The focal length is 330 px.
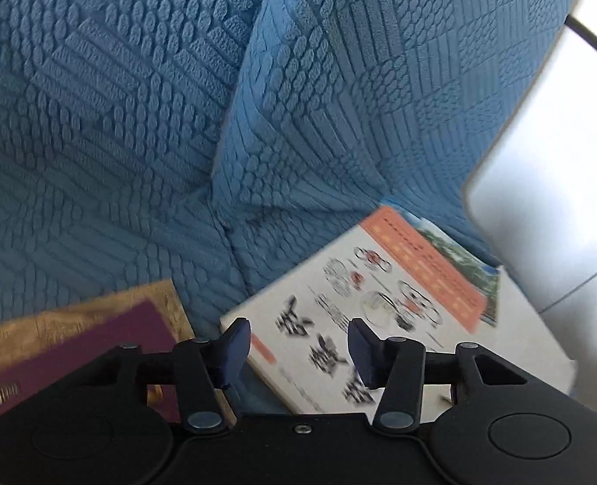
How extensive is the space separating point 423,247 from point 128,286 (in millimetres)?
242

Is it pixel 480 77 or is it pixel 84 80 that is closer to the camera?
pixel 84 80

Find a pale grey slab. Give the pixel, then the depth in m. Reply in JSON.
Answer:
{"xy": [566, 167], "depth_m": 0.344}

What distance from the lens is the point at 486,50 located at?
226 mm

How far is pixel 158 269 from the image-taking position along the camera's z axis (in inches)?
7.39

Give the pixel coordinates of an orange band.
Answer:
[426, 267]

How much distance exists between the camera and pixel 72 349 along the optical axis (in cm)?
12.3

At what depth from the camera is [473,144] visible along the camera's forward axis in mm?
335

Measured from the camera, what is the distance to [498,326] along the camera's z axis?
0.851 ft

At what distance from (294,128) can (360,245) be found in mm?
101

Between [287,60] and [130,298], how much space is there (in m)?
0.161

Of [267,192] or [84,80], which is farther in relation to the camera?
[267,192]

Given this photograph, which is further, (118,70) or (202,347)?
(118,70)

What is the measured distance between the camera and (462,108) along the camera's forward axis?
0.280 m

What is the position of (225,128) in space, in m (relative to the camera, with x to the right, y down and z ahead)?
(-0.046, -0.073, 0.197)

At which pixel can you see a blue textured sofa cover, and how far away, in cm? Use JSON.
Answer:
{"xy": [84, 144], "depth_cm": 18.9}

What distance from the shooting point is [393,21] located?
0.176 m

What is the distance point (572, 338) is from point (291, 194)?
0.480 metres

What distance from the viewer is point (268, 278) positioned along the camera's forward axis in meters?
0.218

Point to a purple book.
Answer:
(84,355)

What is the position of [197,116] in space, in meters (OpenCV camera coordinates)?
(-0.067, -0.084, 0.200)
